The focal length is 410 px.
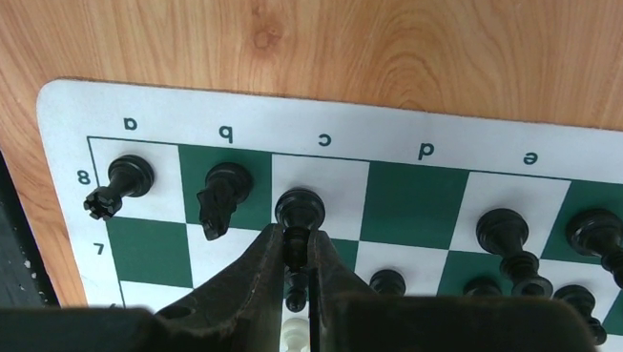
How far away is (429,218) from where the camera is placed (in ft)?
0.533

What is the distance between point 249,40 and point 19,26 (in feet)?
0.274

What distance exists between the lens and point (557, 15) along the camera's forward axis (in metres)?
0.127

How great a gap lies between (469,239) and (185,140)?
0.393 feet

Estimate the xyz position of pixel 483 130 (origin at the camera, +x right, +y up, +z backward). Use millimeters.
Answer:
(61, 16, -144)

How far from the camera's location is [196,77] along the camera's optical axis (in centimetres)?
14.8

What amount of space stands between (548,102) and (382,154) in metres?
0.059

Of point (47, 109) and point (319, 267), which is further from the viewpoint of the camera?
point (47, 109)

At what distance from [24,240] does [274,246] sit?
146 mm

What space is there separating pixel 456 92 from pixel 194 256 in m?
0.129

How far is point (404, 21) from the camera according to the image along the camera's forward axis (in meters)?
0.132

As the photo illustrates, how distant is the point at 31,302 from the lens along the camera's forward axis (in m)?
0.211

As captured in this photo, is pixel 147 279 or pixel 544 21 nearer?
pixel 544 21

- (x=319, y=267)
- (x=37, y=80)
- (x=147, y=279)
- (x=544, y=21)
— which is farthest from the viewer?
(x=147, y=279)

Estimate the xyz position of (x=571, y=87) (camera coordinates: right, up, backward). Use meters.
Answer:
(0.087, 0.030, -0.136)

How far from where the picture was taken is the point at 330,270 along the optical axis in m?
0.098

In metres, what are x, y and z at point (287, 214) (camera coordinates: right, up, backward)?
(-0.009, -0.015, -0.160)

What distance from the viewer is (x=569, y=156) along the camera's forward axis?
145 mm

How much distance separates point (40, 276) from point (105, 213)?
0.309 ft

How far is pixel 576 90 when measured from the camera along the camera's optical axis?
136 mm

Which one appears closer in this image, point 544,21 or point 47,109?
point 544,21

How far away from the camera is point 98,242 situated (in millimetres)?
186

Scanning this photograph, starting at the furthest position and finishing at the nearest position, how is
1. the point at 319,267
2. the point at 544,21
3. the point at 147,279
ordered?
the point at 147,279
the point at 544,21
the point at 319,267
